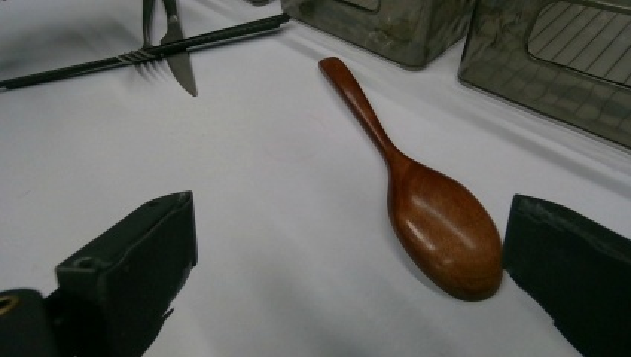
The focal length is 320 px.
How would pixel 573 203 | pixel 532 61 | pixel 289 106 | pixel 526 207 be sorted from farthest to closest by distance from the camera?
pixel 289 106 → pixel 532 61 → pixel 573 203 → pixel 526 207

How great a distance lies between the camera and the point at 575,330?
67mm

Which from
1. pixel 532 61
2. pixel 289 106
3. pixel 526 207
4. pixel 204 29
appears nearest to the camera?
pixel 526 207

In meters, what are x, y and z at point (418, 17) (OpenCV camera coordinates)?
(0.064, -0.099, 0.197)

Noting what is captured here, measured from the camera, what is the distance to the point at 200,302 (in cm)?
14.0

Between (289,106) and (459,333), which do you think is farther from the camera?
(289,106)

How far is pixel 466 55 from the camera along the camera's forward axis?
0.197 meters

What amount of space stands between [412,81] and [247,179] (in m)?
0.127

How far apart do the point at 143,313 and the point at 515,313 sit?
0.128m

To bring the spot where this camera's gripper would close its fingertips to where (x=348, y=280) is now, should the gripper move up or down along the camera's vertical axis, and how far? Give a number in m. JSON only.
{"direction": "down", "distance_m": 0.037}

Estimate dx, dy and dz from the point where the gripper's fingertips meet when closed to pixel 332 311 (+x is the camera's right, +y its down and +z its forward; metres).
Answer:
(-0.002, 0.048, 0.019)

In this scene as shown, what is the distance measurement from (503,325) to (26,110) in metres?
0.338

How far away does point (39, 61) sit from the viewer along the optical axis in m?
0.293

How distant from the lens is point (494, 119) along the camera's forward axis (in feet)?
0.611

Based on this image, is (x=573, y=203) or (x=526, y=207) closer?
(x=526, y=207)

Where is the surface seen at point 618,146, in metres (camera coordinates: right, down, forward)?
(0.155, -0.016, 0.165)

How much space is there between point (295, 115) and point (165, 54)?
148 millimetres

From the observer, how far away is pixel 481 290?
0.125 m

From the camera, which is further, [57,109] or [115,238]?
[57,109]

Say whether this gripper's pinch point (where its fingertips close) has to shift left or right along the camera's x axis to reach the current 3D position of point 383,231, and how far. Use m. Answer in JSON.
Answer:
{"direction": "right", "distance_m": 0.023}

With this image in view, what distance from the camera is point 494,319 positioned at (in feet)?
0.401

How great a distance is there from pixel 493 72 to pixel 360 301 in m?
0.154

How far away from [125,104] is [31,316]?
0.227m

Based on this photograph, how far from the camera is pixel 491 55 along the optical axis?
7.28 inches

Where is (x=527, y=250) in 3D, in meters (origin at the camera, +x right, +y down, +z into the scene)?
(0.051, 0.017, 0.076)

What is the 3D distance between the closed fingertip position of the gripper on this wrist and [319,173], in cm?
6.5

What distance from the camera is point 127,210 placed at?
6.92 inches
